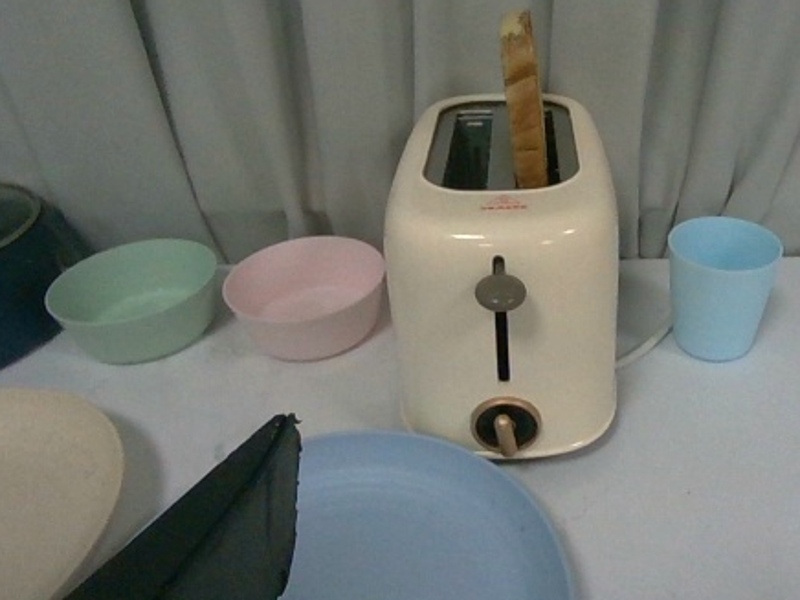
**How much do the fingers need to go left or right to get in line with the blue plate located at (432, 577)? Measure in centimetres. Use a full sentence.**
The arm's lateral step to align the jaws with the blue plate located at (432, 577) is 4.8 centimetres left.

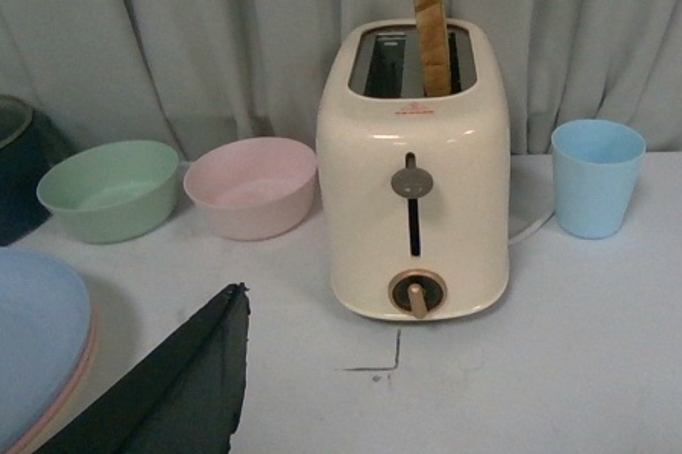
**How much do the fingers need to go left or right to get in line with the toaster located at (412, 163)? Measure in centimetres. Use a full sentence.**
The arm's lateral step to align the jaws with the toaster located at (412, 163) is 1.4 centimetres left.

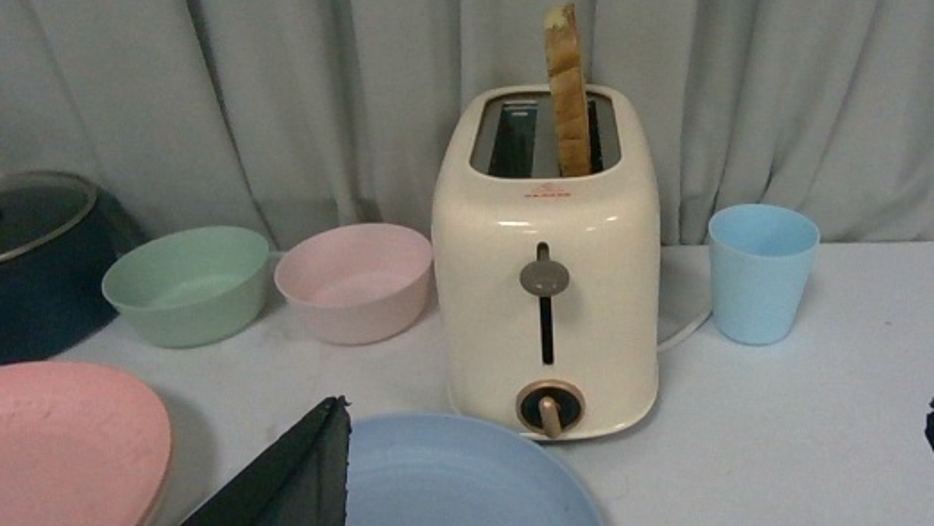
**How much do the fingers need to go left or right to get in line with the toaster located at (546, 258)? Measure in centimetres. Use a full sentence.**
The arm's lateral step to align the jaws with the toaster located at (546, 258) is 1.2 centimetres left.

